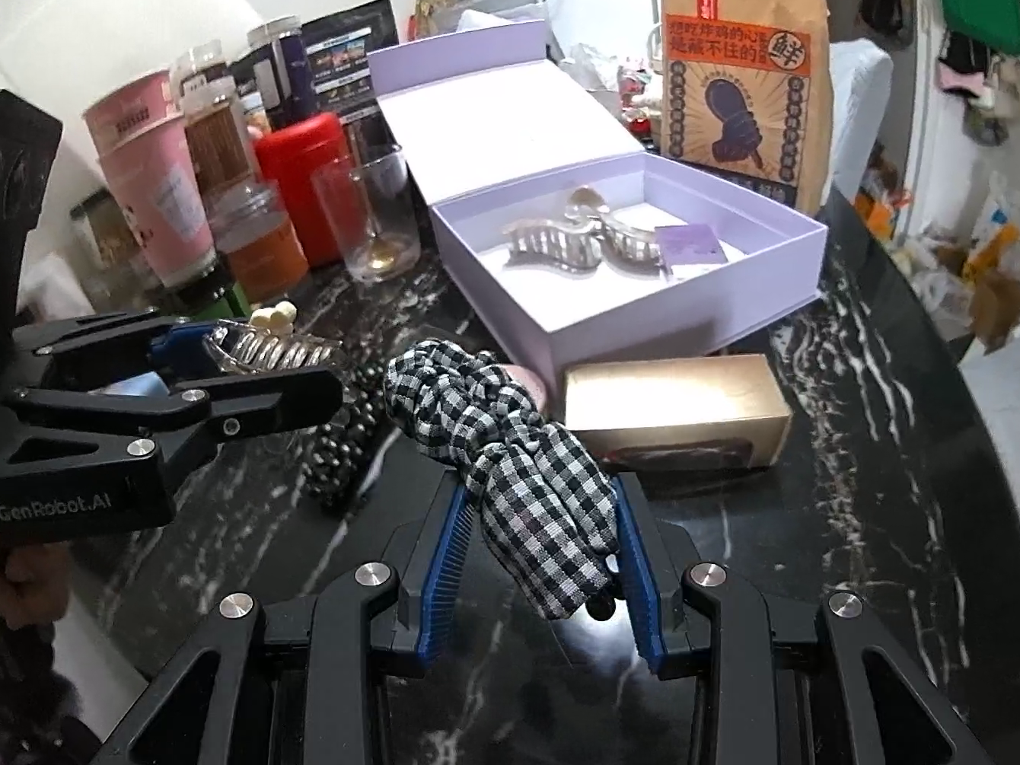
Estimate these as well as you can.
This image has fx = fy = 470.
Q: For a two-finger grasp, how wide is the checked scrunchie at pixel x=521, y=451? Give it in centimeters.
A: About 3.1 centimeters
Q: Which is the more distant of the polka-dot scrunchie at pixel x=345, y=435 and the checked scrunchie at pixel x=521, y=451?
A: The polka-dot scrunchie
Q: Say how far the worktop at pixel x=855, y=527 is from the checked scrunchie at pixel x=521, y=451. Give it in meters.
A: About 0.172 meters
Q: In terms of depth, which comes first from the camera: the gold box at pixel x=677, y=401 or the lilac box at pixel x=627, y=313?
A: The gold box
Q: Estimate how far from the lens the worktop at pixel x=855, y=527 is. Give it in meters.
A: About 0.172 meters
